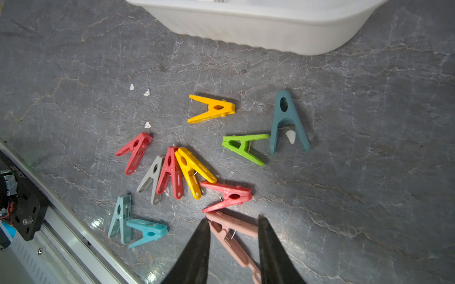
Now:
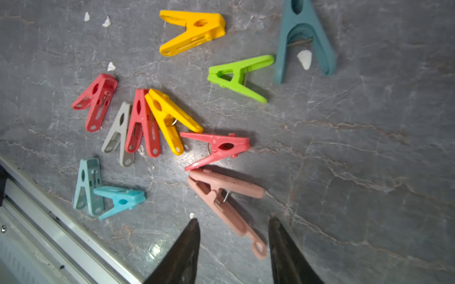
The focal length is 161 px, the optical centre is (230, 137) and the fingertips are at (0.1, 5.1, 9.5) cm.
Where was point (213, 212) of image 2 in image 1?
[222, 246]
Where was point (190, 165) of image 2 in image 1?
[207, 208]
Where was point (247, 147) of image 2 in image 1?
[250, 198]
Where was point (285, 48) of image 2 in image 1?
[276, 131]
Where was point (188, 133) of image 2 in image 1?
[206, 184]
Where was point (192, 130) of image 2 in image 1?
[209, 182]
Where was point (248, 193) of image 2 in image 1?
[250, 233]
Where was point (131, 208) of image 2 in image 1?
[156, 239]
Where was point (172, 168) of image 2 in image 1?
[191, 207]
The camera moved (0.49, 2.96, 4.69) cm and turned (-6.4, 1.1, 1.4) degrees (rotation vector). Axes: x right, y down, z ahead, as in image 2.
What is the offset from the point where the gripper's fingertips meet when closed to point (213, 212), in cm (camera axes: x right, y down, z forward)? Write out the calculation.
In image 1: (222, 246)
Lens distortion: small, but non-square pixels can throw off triangulation
Estimated depth ≈ 13.3 cm
Right of the camera ≈ -1.4 cm
Down from the camera ≈ 5.8 cm
From the fingertips = (right, down, depth) - fingertips = (-1.4, 5.8, 13.3) - (0.1, 5.1, 9.5) = (-1.5, 0.7, 3.8) cm
If I closed now, would that point be between the fingertips? no
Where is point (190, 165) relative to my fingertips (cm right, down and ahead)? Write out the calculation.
In image 1: (207, 208)
Lens distortion: small, but non-square pixels can throw off triangulation
Estimated depth ≈ 12.5 cm
Right of the camera ≈ -3.1 cm
Down from the camera ≈ 2.0 cm
From the fingertips = (right, down, depth) - fingertips = (-3.1, 2.0, 12.5) - (0.1, 5.1, 9.5) = (-3.2, -3.1, 3.0) cm
If I closed now, would that point be between the fingertips? no
